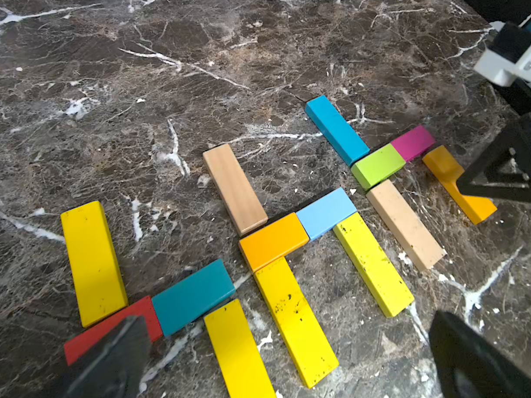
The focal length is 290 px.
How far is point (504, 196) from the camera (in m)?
0.249
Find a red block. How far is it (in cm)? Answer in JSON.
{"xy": [73, 346], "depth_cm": 20.5}
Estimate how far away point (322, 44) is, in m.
0.444
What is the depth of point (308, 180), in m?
0.324
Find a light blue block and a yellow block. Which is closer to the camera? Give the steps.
Light blue block: at (319, 217), depth: about 29.0 cm
Yellow block: at (96, 275), depth: about 23.0 cm
Comparison: 23.0 < 29.0
Answer: yellow block
